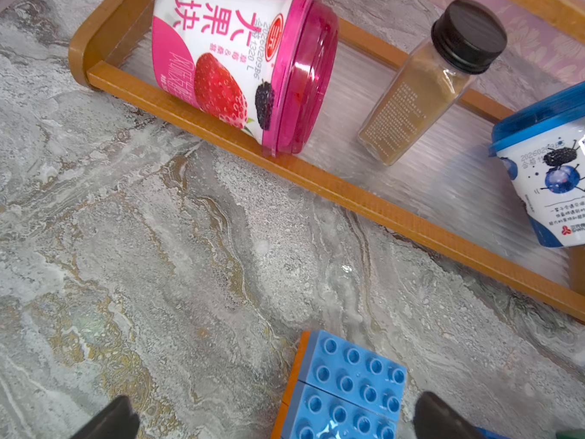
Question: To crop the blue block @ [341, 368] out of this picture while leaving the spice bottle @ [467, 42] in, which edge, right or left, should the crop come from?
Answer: left

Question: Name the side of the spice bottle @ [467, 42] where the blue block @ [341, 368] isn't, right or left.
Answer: right

